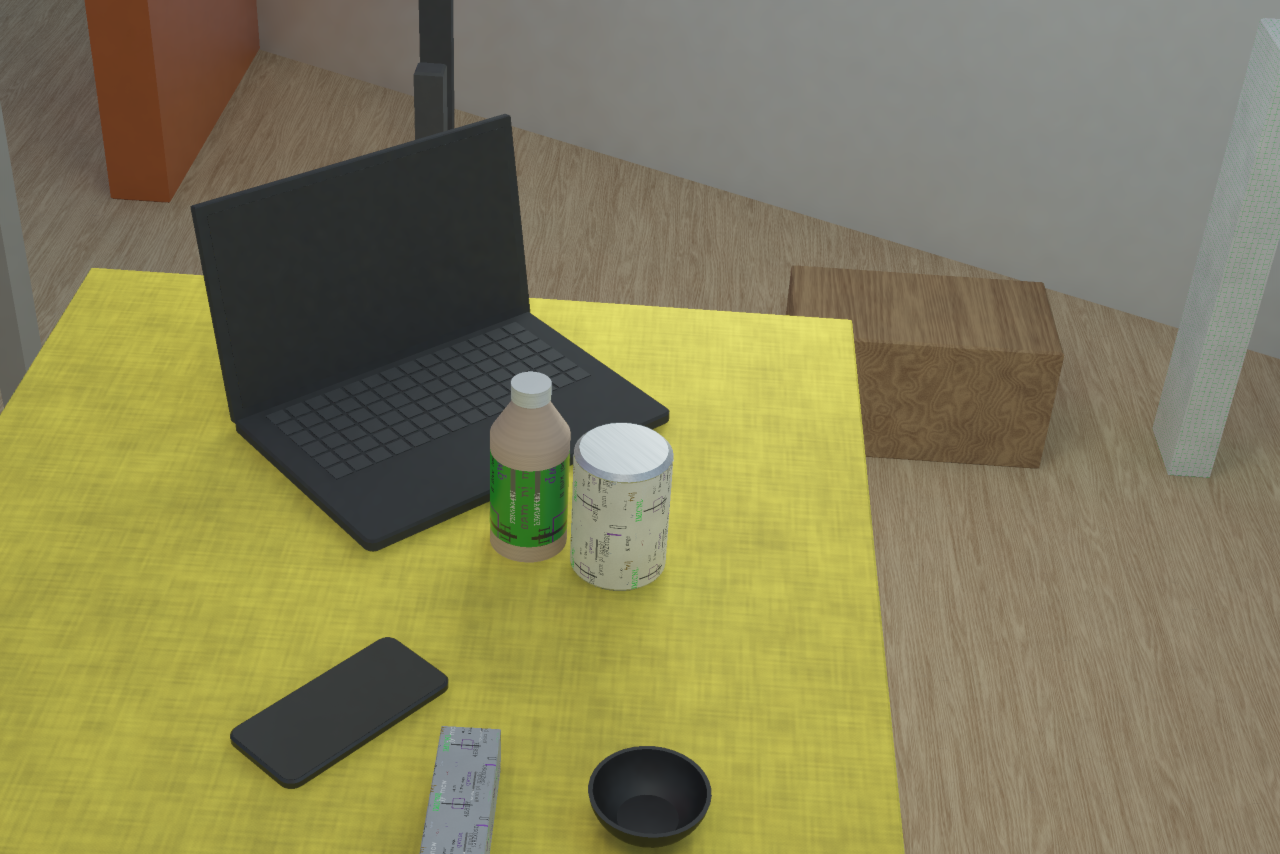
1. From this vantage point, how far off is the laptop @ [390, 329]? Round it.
1.5 meters.
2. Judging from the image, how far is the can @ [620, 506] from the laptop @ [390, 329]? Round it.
0.4 meters.
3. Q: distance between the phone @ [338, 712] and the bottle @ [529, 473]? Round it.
0.2 meters.
